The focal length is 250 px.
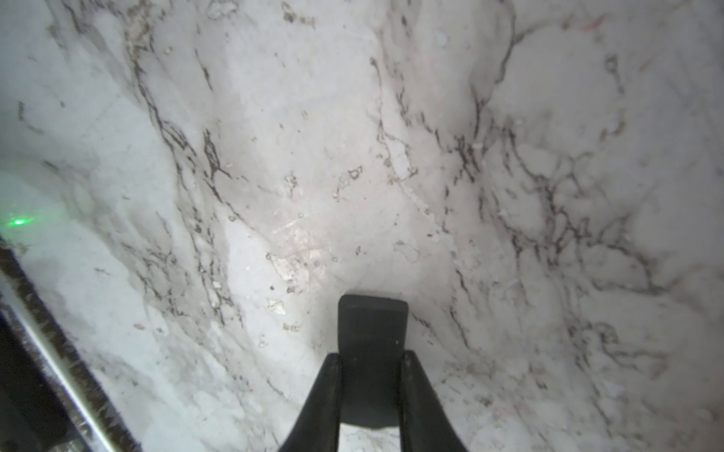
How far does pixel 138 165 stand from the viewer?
0.317ft

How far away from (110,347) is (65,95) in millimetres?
96

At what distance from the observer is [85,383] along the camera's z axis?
4.51 inches

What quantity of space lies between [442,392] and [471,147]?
8.8 cm

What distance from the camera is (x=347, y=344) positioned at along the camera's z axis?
9.1 centimetres

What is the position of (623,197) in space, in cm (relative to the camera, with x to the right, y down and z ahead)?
(8.7, -0.8, 8.5)

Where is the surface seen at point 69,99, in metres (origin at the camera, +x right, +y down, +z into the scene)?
(-0.110, -0.044, 0.095)

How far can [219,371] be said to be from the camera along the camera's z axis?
0.355 ft

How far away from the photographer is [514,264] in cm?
9.1

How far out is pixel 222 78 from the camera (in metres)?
0.089

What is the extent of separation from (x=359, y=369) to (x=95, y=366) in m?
0.121

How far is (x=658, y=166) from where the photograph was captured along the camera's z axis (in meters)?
0.082

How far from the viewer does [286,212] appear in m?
0.095

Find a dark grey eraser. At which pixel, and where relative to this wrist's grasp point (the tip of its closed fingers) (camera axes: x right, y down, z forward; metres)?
[371, 321], offset (0.002, -0.019, -0.006)
